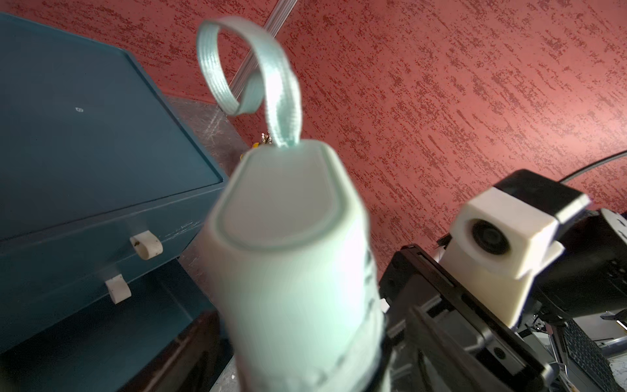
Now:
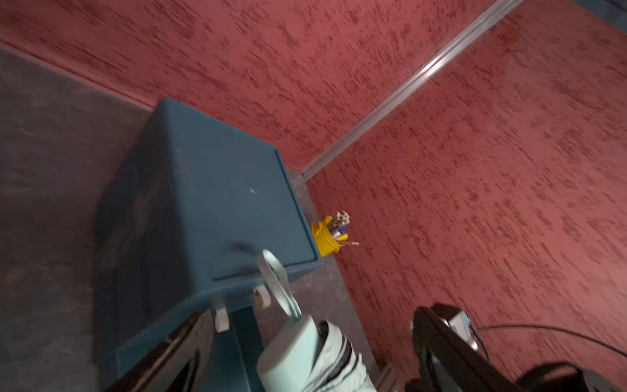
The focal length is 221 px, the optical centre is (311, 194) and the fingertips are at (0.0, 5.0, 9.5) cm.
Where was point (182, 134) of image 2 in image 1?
out of view
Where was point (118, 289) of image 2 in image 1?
out of view
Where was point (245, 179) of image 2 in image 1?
[70, 94]
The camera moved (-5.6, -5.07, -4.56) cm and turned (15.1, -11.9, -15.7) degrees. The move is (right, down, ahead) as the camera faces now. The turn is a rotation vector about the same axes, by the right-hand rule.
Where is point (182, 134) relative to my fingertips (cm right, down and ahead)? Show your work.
In image 1: out of view, so can't triangulate
Depth by eye ≈ 22.8 cm
Right of the camera ≈ -13.4 cm
Down from the camera ≈ -5.8 cm
From the fingertips = (right, down, depth) − fingertips = (-13.4, -5.8, 22.8) − (0.0, 5.0, 9.5) = (-13.4, -10.8, 13.3) cm
Would closing now pinch that exact spot? no
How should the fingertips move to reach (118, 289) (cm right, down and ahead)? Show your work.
In image 1: out of view, so can't triangulate
Depth by eye ≈ 23.6 cm
Right of the camera ≈ -20.7 cm
Down from the camera ≈ 9.6 cm
From the fingertips = (right, down, depth) − fingertips = (-20.7, 9.6, 23.6) − (0.0, 5.0, 9.5) = (-20.7, 4.6, 14.1) cm
Would closing now pinch that exact spot? no
